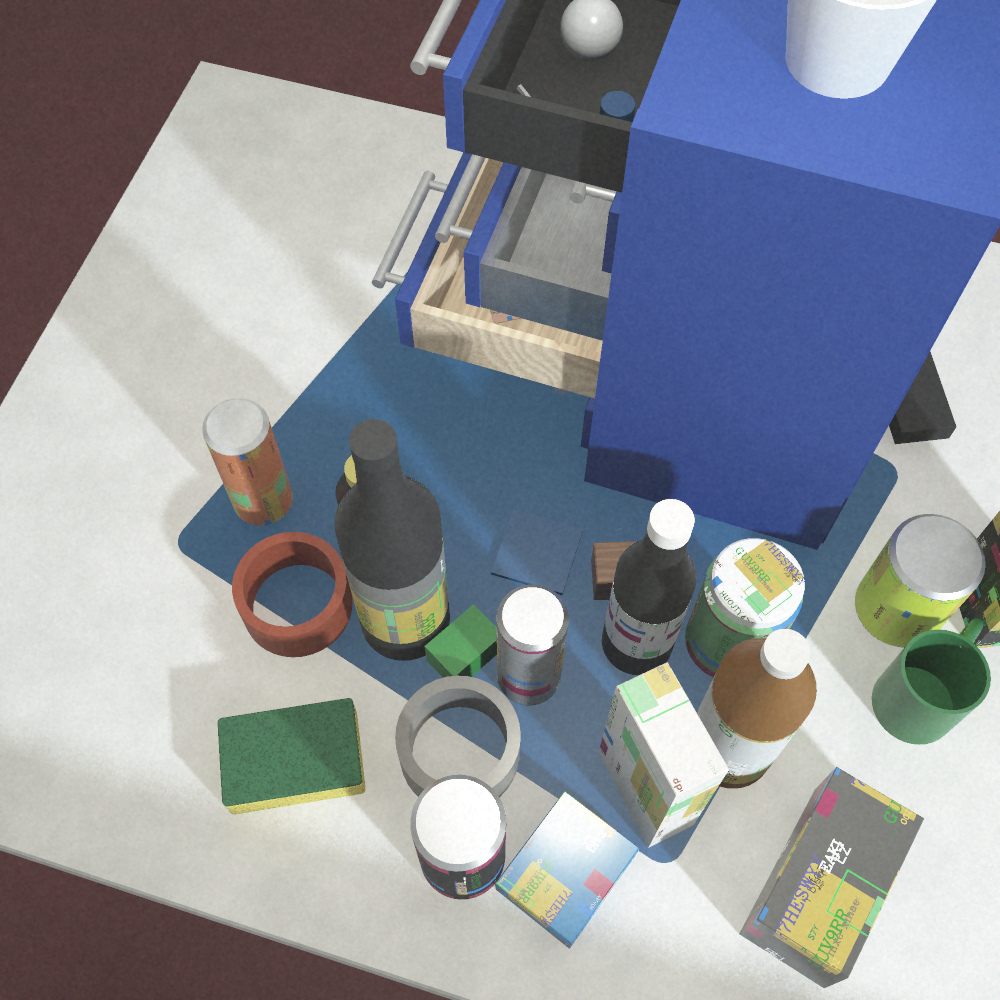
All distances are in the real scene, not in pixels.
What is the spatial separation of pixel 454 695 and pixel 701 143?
47.5cm

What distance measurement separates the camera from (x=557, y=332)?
3.415 feet

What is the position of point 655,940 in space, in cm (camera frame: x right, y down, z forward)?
(11.7, 33.1, 91.0)

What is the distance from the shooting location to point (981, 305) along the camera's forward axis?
118.1 centimetres

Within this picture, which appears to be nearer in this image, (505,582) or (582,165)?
(582,165)

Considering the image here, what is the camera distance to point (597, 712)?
0.991 meters

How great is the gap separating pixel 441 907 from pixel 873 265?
1.835 ft

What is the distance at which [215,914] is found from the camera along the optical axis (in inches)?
36.14

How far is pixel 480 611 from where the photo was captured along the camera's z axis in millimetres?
994

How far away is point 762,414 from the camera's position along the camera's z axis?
0.910 meters

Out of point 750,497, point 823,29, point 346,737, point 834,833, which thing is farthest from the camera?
point 750,497

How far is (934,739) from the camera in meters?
0.970

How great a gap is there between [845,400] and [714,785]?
11.27 inches

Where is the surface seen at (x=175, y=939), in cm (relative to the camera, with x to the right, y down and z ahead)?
(-47.2, 63.9, 176.0)

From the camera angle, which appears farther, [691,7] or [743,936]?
[743,936]

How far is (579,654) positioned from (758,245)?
399mm

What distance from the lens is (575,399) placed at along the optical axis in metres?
1.130
